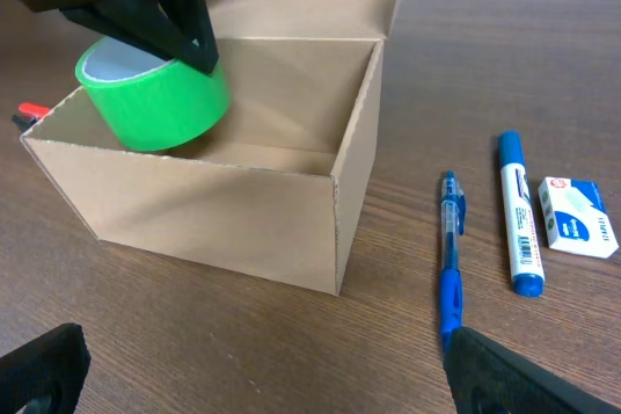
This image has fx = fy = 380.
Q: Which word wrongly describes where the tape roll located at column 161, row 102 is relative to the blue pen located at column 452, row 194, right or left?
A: right
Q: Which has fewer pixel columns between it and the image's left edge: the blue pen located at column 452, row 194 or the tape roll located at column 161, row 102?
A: the tape roll
